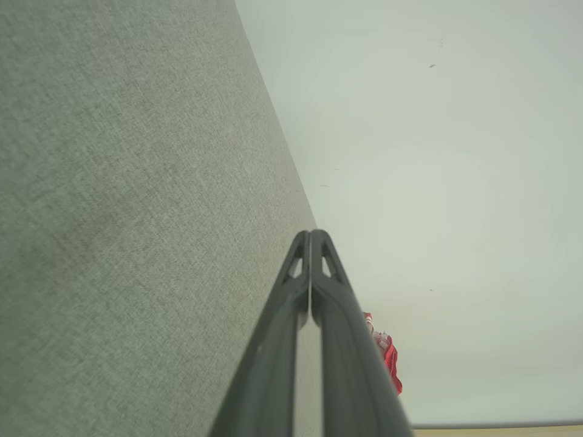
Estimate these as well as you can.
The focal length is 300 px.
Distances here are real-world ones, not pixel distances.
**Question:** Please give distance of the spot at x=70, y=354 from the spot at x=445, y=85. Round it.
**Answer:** 64 centimeters.

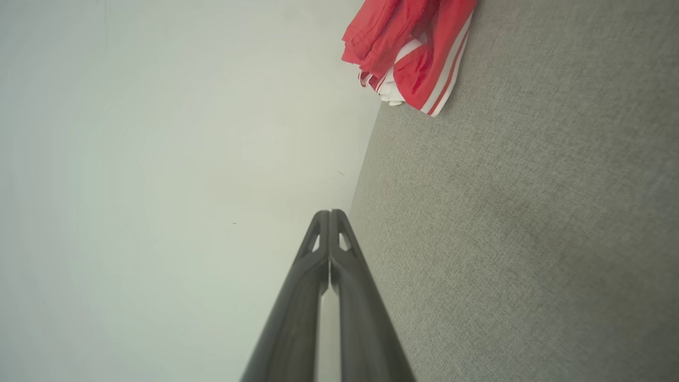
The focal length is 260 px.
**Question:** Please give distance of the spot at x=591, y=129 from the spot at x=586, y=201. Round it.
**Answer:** 4 centimeters.

